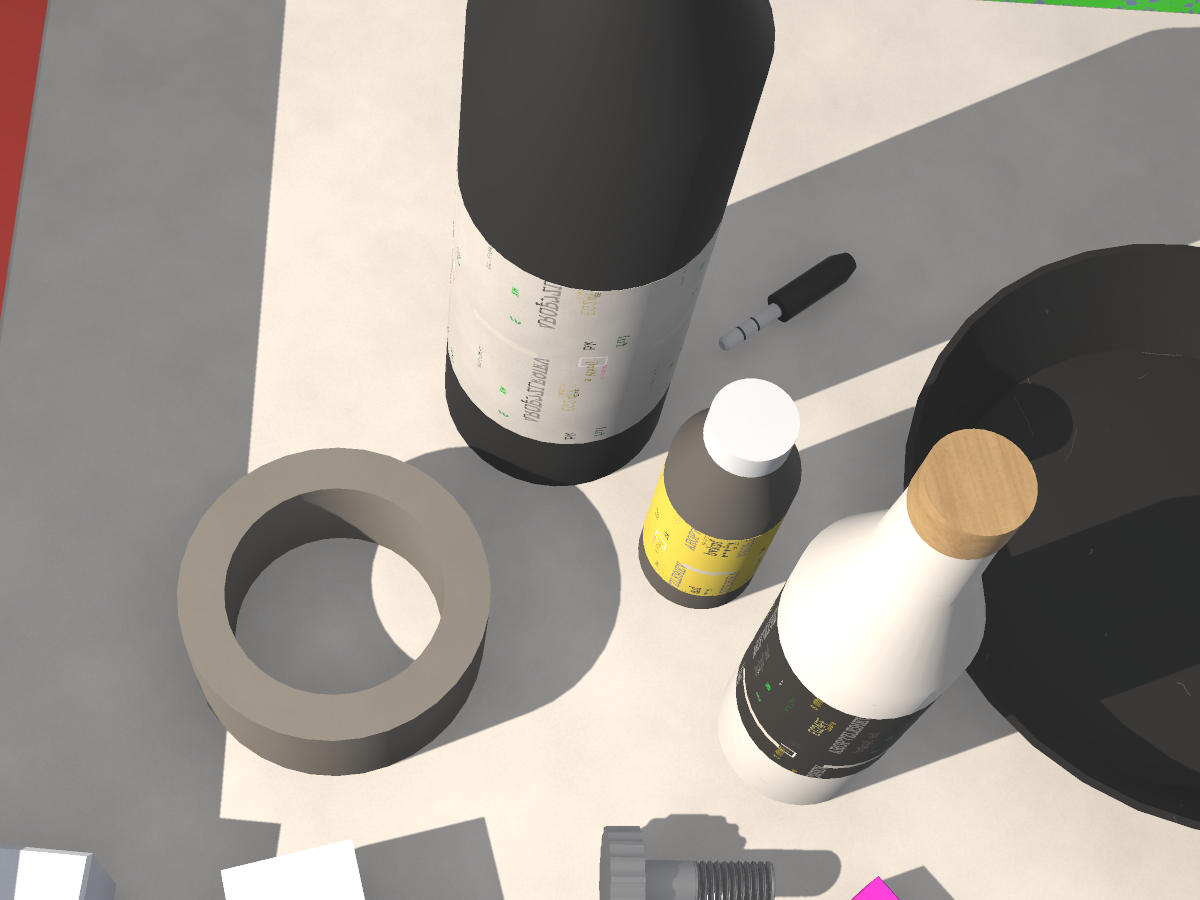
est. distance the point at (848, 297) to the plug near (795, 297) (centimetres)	3.0
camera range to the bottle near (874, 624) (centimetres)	51.0
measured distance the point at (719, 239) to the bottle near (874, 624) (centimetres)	28.0
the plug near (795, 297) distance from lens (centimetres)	72.8
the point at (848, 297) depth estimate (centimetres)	74.6
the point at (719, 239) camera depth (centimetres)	75.1
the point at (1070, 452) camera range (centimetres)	72.2
